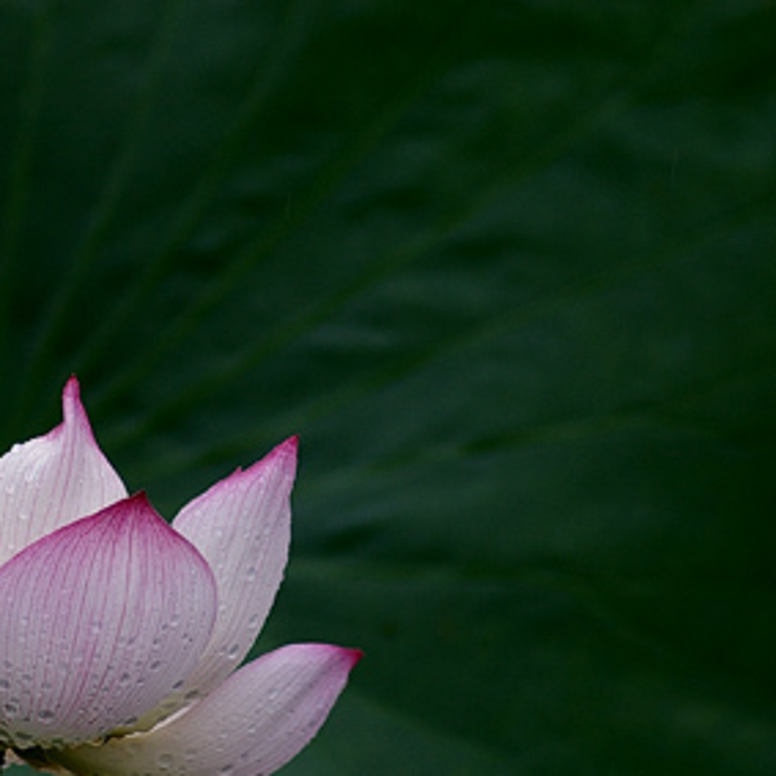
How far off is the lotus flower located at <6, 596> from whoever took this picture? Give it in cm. 63.1 cm
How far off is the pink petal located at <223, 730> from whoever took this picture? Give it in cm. 67.4 cm
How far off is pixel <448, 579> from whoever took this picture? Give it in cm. 105.9 cm
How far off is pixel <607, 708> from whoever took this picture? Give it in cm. 102.9 cm
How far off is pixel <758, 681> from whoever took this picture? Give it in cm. 103.4 cm
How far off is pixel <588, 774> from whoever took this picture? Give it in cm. 101.5 cm
